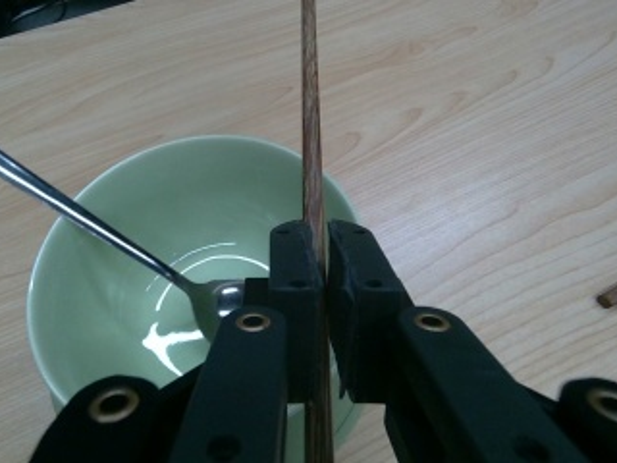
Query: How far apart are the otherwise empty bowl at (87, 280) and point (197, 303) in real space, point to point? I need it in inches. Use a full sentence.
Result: Taking depth into account, the otherwise empty bowl at (87, 280) and point (197, 303) are 1.8 in apart.
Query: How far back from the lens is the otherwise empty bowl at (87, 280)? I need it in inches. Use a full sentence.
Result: From the lens, the otherwise empty bowl at (87, 280) is about 6.6 in away.
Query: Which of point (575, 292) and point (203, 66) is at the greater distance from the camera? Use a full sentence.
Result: Given point (575, 292) and point (203, 66), the farther one from the lens is point (203, 66).
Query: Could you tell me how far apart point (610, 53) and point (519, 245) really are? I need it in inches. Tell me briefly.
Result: Straight-line distance, point (610, 53) to point (519, 245): 7.9 in.
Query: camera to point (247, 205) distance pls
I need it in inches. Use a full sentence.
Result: In camera coordinates, point (247, 205) has a depth of 7.7 in.
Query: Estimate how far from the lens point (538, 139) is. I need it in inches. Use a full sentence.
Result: The distance between the lens and point (538, 139) is 11.0 in.
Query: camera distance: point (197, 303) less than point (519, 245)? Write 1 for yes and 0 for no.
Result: 1
